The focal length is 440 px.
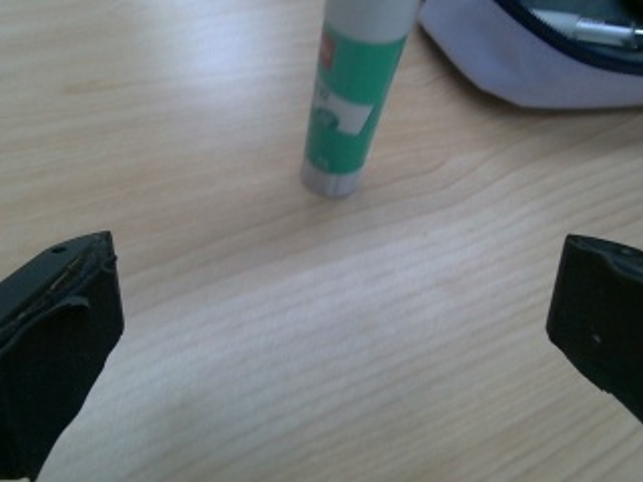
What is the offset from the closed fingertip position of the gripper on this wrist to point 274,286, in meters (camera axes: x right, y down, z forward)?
(-0.019, 0.014, 0.043)

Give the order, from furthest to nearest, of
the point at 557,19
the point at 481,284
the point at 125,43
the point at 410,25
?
the point at 557,19 → the point at 125,43 → the point at 481,284 → the point at 410,25

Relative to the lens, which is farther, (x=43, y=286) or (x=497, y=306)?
(x=497, y=306)

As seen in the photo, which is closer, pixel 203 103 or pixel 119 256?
pixel 119 256

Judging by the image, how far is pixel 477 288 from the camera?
16.6 centimetres

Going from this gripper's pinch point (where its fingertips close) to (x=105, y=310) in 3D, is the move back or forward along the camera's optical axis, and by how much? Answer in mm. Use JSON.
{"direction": "back", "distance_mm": 37}

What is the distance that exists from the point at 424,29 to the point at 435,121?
0.200 feet

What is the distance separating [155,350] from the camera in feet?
0.45

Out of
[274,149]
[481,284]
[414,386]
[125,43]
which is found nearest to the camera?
[414,386]

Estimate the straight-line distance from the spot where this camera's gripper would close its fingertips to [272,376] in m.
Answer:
0.05

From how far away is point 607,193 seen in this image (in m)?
0.20

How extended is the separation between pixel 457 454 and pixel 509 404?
0.03 m

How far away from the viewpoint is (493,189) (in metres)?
0.19

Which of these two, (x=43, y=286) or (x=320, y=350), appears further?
(x=320, y=350)

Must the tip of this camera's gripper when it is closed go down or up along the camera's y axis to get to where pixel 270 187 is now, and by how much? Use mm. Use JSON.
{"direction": "up", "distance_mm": 24}

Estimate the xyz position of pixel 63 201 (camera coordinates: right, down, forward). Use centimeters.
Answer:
(-10.0, -1.5, 16.0)

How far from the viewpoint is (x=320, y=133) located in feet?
0.50

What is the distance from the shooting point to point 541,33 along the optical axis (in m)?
0.18

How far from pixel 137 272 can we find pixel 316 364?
70mm

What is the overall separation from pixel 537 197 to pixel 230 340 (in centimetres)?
14.2

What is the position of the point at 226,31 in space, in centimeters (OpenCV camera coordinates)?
(-5.1, -11.1, 22.7)

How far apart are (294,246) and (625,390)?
4.37 inches

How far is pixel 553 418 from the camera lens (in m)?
0.14

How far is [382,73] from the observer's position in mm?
131

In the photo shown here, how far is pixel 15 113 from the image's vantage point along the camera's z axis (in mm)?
180

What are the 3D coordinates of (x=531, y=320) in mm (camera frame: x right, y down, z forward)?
(75, 29, 163)

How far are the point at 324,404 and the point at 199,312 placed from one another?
5.1 cm
